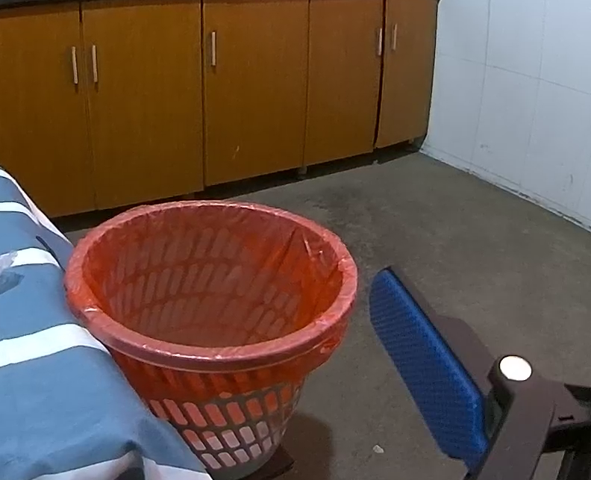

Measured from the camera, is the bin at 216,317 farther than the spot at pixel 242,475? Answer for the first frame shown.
Yes.
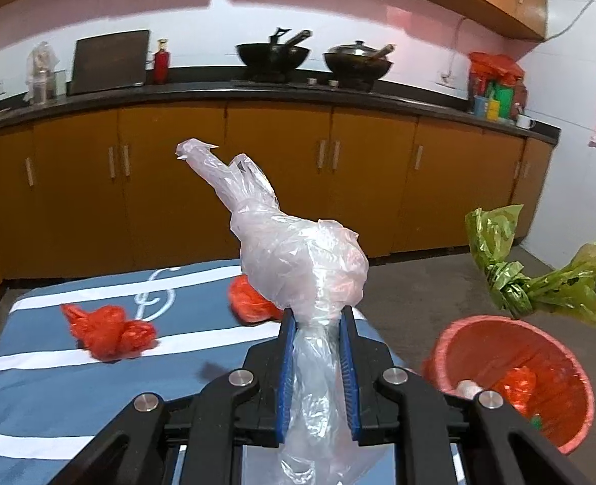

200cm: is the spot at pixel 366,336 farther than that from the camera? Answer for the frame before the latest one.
No.
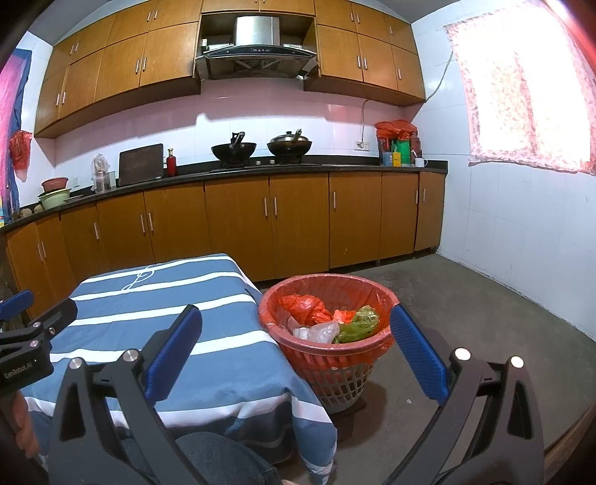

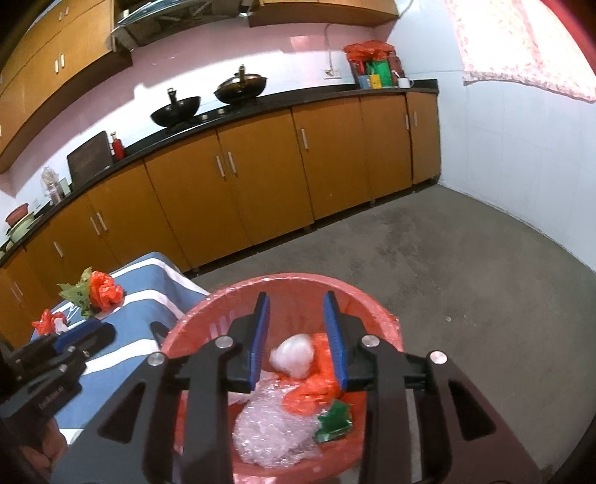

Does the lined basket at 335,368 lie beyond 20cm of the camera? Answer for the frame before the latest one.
Yes.
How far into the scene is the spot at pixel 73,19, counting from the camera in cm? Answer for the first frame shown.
103.3cm.
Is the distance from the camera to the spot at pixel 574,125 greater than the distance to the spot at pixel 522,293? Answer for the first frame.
Yes.
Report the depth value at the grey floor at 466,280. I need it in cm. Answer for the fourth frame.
77.1cm.
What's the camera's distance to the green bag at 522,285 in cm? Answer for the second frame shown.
16.8cm.
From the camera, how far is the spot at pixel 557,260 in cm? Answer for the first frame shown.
136.1cm.
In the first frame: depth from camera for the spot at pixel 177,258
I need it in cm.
55.6cm.
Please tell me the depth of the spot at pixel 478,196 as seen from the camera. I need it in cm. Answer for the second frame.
140.9cm.
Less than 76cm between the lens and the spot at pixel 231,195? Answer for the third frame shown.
No.
